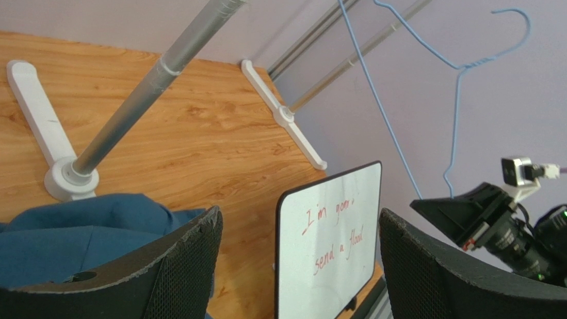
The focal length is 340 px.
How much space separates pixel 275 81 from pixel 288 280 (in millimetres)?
732

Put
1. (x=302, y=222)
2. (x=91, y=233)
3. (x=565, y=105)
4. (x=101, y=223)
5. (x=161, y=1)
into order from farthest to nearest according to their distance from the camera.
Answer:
(x=565, y=105)
(x=161, y=1)
(x=302, y=222)
(x=101, y=223)
(x=91, y=233)

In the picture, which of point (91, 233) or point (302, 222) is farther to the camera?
point (302, 222)

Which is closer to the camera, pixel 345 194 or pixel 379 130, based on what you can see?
pixel 345 194

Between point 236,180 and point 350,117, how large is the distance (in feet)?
1.374

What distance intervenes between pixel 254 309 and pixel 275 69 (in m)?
0.731

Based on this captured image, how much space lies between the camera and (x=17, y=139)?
1.507ft

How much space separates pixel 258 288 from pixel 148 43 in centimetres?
53.3

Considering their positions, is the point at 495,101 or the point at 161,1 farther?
the point at 495,101

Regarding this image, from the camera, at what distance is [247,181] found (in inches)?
28.60

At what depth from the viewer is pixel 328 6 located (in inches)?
36.14

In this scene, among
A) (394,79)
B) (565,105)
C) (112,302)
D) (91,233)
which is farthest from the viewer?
(394,79)

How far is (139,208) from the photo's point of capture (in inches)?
16.95

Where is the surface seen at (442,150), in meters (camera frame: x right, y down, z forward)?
(0.404, -0.021, 0.828)

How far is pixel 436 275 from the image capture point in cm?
8.3

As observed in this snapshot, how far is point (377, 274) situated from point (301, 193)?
1.755 feet

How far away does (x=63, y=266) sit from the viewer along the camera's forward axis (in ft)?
1.061

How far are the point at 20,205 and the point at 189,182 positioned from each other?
0.247 meters

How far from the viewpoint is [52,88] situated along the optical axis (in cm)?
53.2

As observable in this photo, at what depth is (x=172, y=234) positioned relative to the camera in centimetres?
11.1

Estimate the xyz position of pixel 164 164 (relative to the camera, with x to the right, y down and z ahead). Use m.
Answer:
(-0.209, 0.010, 0.600)

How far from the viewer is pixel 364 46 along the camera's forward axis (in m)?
0.788

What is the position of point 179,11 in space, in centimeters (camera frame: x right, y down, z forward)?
(-20.1, -28.7, 66.7)
